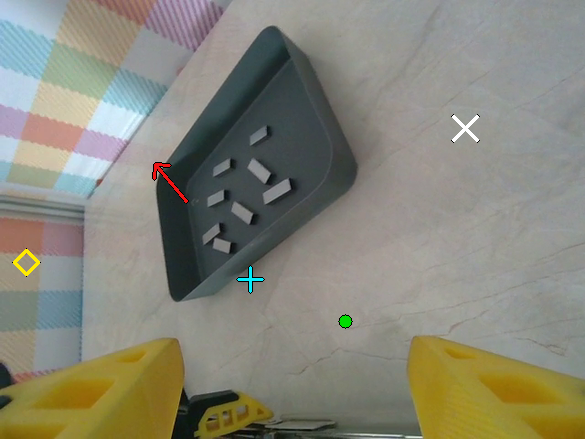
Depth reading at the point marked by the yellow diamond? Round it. 33 inches.
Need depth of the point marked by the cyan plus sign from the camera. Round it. 15 inches.
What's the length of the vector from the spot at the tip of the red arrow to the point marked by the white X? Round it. 20 inches.
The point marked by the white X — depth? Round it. 9 inches.
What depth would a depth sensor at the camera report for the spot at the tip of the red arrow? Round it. 24 inches.
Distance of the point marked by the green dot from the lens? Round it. 11 inches.
